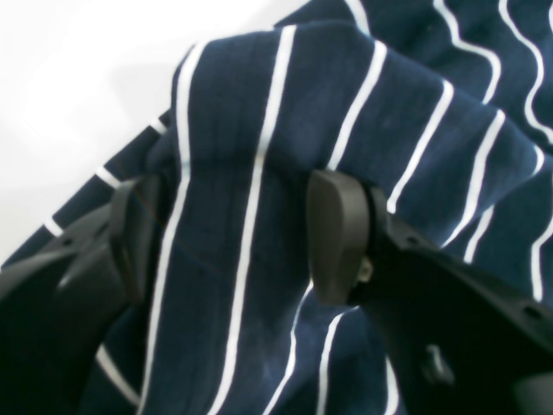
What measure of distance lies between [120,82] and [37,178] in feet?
0.16

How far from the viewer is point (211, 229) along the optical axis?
0.10m

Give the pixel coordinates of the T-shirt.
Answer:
(390, 143)

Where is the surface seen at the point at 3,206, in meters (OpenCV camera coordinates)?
(-0.105, -0.001, 0.110)

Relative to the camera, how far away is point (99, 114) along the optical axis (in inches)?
4.52

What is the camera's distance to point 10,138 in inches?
4.28

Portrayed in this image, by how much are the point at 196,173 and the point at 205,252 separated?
25 mm

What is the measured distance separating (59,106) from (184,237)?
0.241 feet

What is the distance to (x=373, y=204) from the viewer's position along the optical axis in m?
0.09

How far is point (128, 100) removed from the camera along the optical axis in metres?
0.12

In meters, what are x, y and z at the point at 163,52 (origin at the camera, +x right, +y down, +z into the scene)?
(-0.044, -0.060, 0.117)

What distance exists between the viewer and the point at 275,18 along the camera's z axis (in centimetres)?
12.5

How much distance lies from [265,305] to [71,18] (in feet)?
0.42

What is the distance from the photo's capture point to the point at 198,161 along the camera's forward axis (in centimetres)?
9.7

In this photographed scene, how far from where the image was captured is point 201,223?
97 mm
